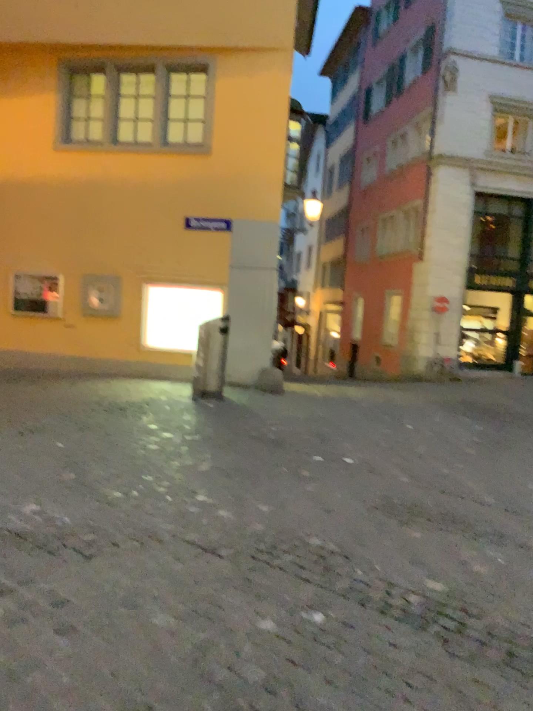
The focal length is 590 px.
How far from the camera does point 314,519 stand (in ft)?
12.2

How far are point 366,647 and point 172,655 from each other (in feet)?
2.46

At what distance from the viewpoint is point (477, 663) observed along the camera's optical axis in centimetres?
225

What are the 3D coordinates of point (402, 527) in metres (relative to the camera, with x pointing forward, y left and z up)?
(3.67, -0.85, -1.12)

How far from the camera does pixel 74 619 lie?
2.39m

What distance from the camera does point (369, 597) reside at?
2717 mm

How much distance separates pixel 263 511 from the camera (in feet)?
12.5

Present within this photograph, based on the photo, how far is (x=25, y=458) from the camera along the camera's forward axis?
463cm

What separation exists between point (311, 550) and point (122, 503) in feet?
4.29

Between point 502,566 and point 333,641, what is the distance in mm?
1335

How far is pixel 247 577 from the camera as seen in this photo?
2848 mm

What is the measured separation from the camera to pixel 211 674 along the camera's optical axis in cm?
208

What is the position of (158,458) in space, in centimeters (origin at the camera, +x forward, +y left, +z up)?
(488, 89, -91)

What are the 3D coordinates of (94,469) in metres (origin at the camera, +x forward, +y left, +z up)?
(4.47, 1.29, -0.92)

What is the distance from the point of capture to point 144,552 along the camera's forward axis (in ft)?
10.1
